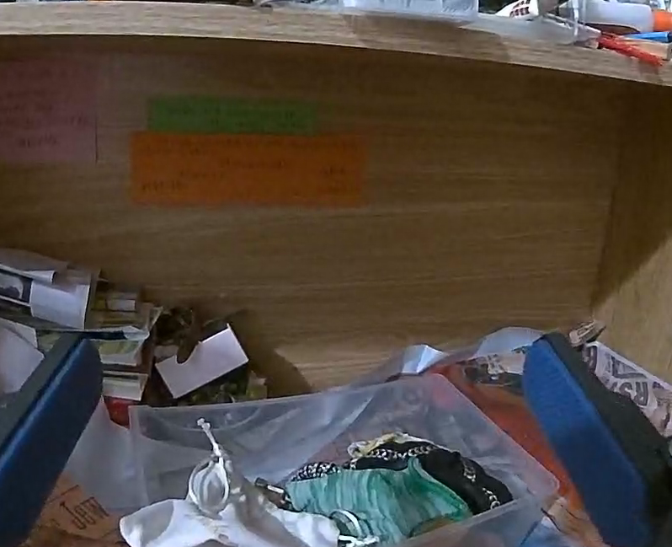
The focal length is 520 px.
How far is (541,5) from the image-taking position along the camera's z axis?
0.790ft

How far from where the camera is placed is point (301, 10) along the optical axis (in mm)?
203

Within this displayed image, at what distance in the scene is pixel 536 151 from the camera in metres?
0.51

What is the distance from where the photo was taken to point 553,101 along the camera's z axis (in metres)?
0.49

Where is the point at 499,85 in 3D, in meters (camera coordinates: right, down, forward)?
(0.165, -0.181, 0.470)

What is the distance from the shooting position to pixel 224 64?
0.40 metres

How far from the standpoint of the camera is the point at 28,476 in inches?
2.85

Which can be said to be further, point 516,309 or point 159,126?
point 516,309

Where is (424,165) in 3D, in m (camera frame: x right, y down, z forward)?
(0.085, -0.102, 0.483)

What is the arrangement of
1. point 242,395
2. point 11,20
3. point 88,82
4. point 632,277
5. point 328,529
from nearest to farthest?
point 11,20, point 328,529, point 88,82, point 242,395, point 632,277

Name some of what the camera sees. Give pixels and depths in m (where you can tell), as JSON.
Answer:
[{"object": "clear plastic box", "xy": [525, 502]}, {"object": "white cloth", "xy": [221, 529], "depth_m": 0.223}, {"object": "black patterned fabric", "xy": [461, 470], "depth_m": 0.316}]

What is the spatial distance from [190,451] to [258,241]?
19.7 centimetres

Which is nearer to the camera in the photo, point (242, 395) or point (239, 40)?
point (239, 40)

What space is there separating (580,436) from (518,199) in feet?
1.57

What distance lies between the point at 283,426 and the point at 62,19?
351mm

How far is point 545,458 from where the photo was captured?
43.7 cm

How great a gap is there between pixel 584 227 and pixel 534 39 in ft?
1.26

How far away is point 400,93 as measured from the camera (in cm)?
44.9
